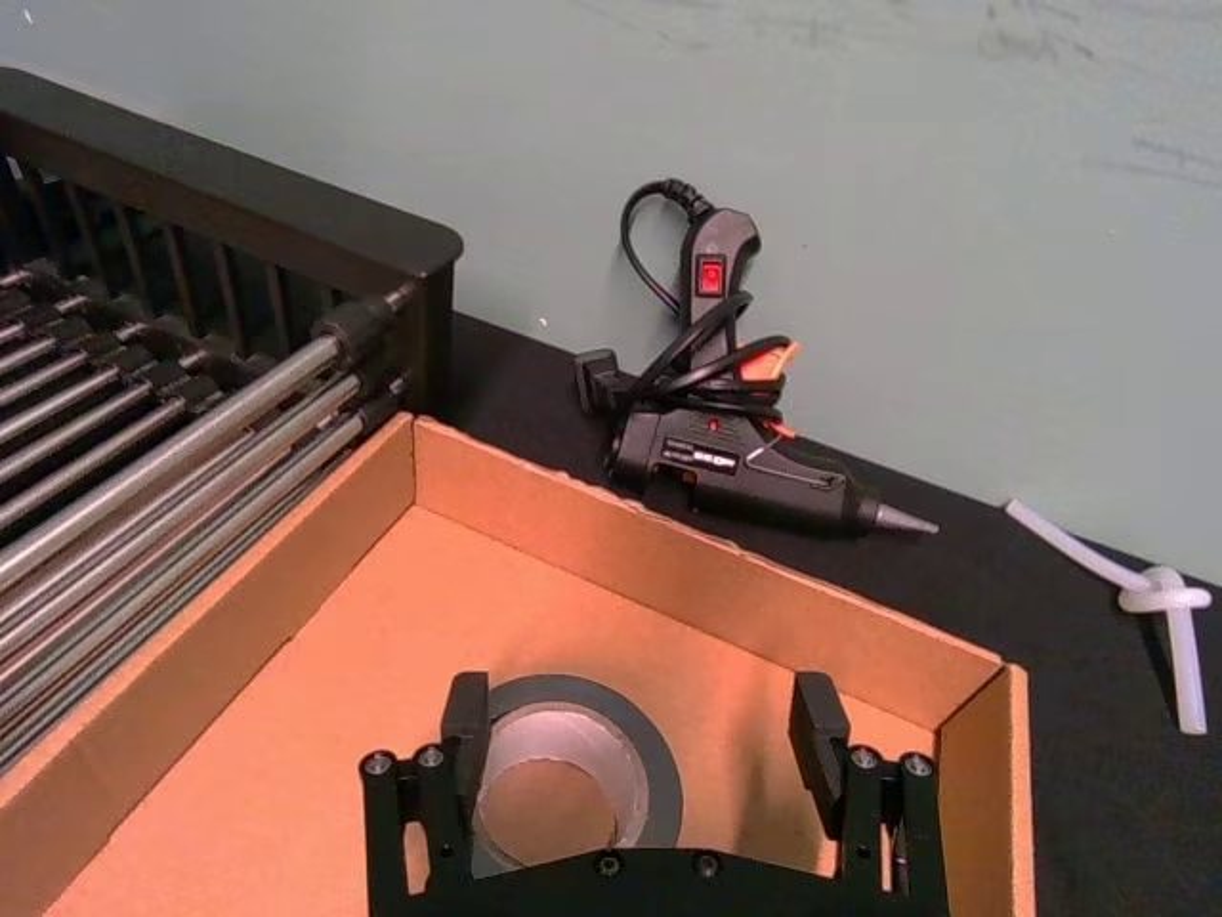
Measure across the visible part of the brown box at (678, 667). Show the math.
Real size ~ 22.3 cm
Opposite edges: (123, 667), (1016, 667)
Size in pixels = 1016 - 123 = 893 px
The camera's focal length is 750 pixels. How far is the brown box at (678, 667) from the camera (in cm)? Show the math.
Distance = focal length * real size / size in pixels = 750 * 22.3 / 893 = 18.7 cm
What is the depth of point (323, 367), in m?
0.204
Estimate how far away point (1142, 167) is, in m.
0.227
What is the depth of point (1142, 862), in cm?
21.2
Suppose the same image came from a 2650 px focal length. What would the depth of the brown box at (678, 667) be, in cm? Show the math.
Distance = focal length * real size / size in pixels = 2650 * 22.3 / 893 = 66.2 cm
